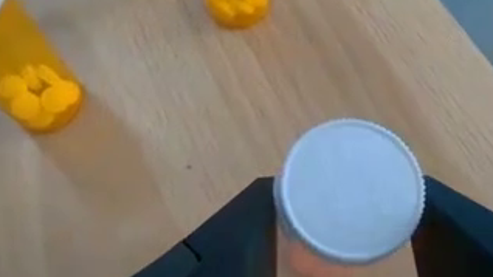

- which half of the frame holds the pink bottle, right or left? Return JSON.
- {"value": "right"}
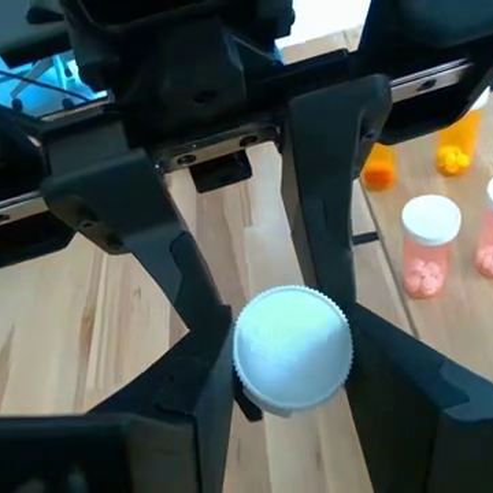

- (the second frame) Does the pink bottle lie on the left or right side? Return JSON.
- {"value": "right"}
